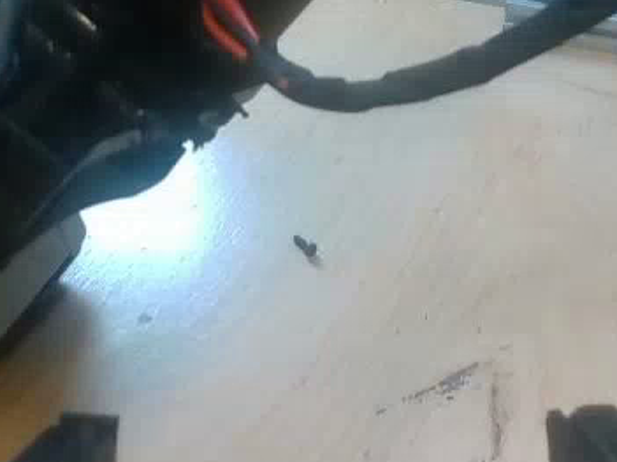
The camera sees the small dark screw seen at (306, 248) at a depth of 45 centimeters.
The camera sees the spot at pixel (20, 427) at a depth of 37 centimeters.
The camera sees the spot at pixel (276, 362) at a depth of 40 centimeters.
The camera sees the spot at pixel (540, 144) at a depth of 52 centimeters.
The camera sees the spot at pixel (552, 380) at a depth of 40 centimeters.
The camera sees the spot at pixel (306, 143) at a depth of 52 centimeters.
